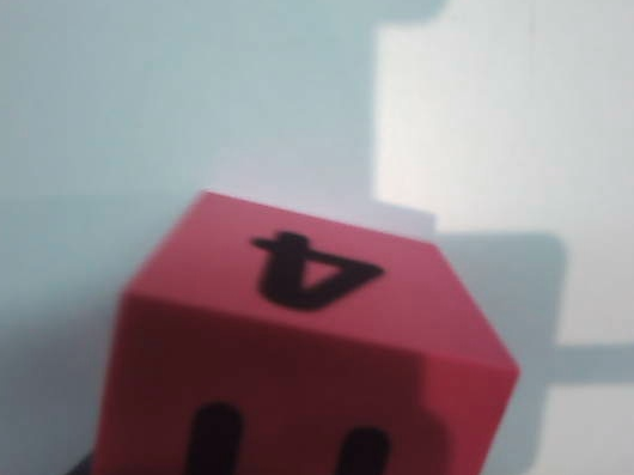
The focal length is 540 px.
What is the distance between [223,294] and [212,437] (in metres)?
0.018

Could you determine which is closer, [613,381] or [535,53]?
[535,53]

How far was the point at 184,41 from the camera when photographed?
105 millimetres

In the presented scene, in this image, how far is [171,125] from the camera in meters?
0.110

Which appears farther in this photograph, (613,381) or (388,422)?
(613,381)

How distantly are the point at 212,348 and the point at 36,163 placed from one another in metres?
0.068

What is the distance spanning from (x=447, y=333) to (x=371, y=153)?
50 mm

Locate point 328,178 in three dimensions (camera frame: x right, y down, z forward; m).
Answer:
(0.002, -0.012, 0.113)

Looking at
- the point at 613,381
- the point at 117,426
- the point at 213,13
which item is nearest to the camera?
the point at 117,426

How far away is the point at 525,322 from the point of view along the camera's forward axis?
0.125 metres

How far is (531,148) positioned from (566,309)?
39mm

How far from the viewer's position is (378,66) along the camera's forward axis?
10.7 centimetres

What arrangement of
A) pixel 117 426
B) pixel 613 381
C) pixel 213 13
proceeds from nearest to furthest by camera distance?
pixel 117 426 → pixel 213 13 → pixel 613 381

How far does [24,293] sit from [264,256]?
6.5cm

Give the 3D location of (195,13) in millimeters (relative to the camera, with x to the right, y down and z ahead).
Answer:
(-23, -42, 103)

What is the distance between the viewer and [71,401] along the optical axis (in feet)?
0.419

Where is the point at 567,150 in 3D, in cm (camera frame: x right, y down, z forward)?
(5.2, -1.8, 11.3)

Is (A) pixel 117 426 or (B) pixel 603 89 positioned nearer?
(A) pixel 117 426

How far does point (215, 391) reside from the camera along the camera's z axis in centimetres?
6.9

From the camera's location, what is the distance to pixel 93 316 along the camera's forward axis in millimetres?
122

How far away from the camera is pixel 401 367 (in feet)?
0.223

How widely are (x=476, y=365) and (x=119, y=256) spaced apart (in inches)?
3.17

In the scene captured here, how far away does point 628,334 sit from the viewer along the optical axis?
0.414 feet
